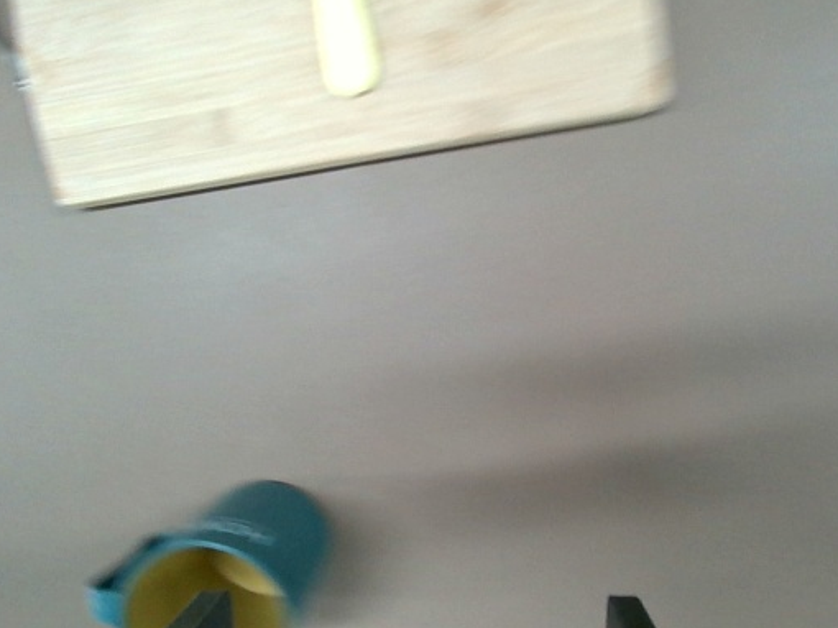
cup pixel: column 222, row 577
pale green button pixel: Not in the image.
